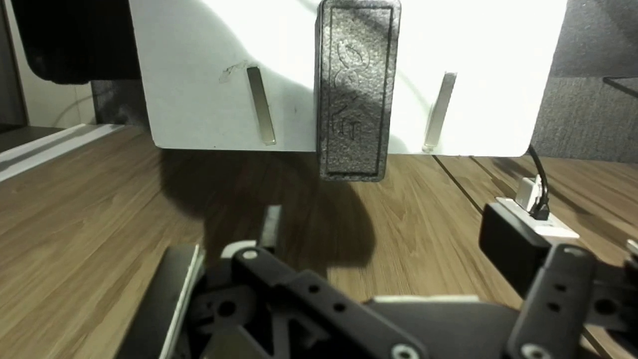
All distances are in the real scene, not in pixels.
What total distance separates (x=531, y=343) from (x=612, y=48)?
334 mm

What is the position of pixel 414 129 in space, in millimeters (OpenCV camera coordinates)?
(72, -37, 274)

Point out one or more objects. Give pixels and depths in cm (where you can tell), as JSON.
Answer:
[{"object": "duster", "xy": [356, 94], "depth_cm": 24.5}, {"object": "white panel", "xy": [199, 109], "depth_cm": 29.5}, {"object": "white socket strip", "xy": [543, 225]}]

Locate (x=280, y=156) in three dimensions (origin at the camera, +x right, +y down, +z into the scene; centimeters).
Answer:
(-9.5, -5.8, 92.6)

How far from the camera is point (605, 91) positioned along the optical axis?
0.997 m

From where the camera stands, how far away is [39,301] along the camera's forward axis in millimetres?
405

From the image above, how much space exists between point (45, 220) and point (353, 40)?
1.903 feet

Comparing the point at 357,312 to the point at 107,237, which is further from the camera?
the point at 107,237

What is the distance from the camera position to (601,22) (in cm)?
29.4

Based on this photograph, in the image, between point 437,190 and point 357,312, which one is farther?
point 437,190

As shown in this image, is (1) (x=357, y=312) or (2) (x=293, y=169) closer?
(1) (x=357, y=312)

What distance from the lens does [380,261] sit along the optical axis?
1.694 ft

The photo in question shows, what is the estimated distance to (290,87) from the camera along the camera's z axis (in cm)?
28.5

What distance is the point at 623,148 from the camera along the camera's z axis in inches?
41.20

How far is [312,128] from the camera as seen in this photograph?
0.964 feet

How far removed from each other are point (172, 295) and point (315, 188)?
657mm

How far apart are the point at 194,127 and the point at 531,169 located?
2.942ft

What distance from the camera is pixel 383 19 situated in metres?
0.229
